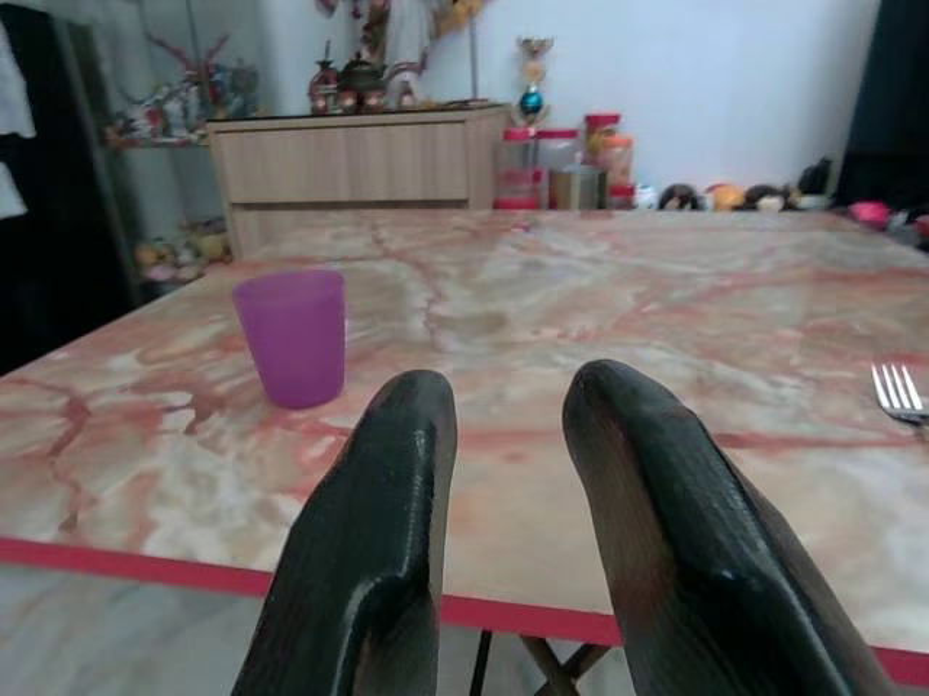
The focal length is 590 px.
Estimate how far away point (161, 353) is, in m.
0.472
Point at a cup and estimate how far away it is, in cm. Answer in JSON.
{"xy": [308, 369], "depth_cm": 36.3}
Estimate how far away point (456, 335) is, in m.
0.482
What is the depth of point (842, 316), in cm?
49.5
